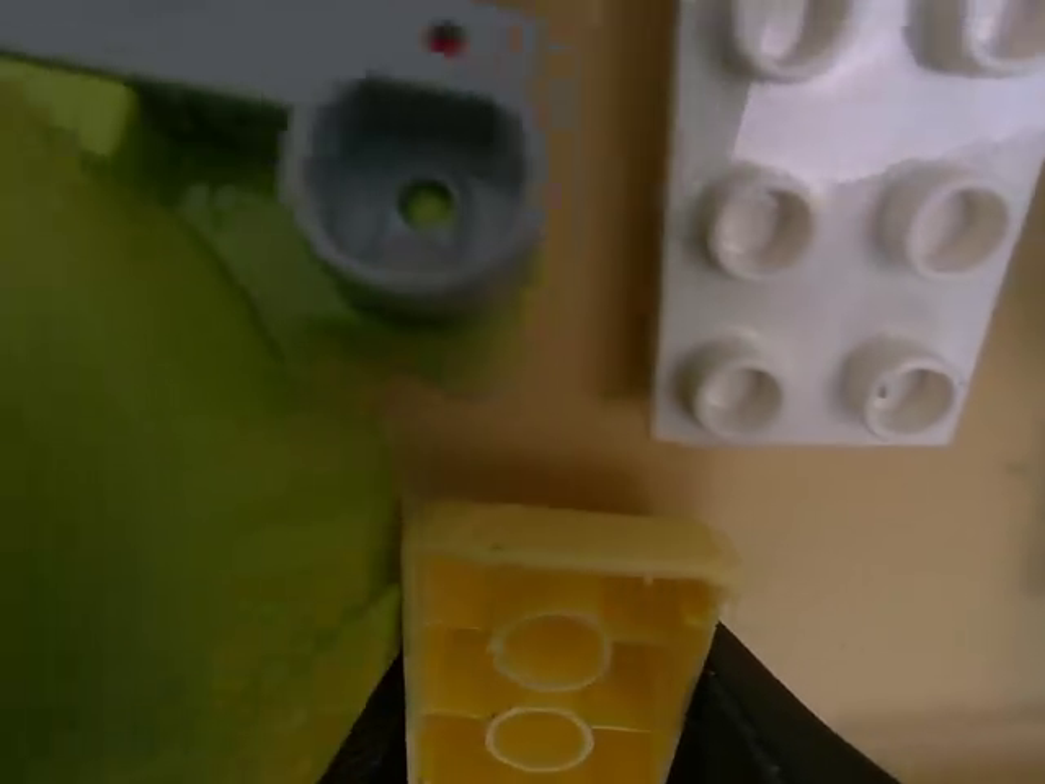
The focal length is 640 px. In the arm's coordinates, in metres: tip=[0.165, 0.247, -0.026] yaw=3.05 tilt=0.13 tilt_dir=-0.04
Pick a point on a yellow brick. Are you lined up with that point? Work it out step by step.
Yellow brick: pixel (551, 652)
Where the gripper would land: (539, 629)
Offset right in the picture ≈ 0.004 m
Offset up in the picture ≈ 0.018 m (as if seen from straight overhead; perspective puts the point's pixel below the landing spot)
Picture right, in the arm's axes = (cos(yaw), sin(yaw)) = (cos(3.05), sin(3.05)) = (-0.996, 0.091)
Picture up, in the arm's axes = (-sin(yaw), cos(yaw)) = (-0.091, -0.996)
Move = offset right × picture right + offset up × picture up = 0.004 × (-0.996, 0.091) + 0.018 × (-0.091, -0.996) = (-0.006, -0.018) m
New position = tip + move = (0.165, 0.247) + (-0.006, -0.018) = (0.159, 0.229) m
Distance to move = √((-0.006)² + (-0.018)²) = 0.019 m
Lined up (within 0.02 m)? 0.019 < 0.02, so yes
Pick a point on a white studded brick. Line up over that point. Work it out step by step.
White studded brick: pixel (833, 245)
Where the gripper would land: (539, 629)
Offset right in the picture ≈ 0.029 m
Offset up in the picture ≈ 0.060 m
Picture right, in the arm's axes = (cos(yaw), sin(yaw)) = (cos(3.05), sin(3.05)) = (-0.996, 0.091)
Picture up, in the arm's axes = (-sin(yaw), cos(yaw)) = (-0.091, -0.996)
Move = offset right × picture right + offset up × picture up = 0.029 × (-0.996, 0.091) + 0.060 × (-0.091, -0.996) = (-0.034, -0.057) m
New position = tip + move = (0.165, 0.247) + (-0.034, -0.057) = (0.131, 0.190) m
Distance to move = √((-0.034)² + (-0.057)²) = 0.066 m
Lined up before the move (within 0.02 m)? 0.066 ≥ 0.02, so no
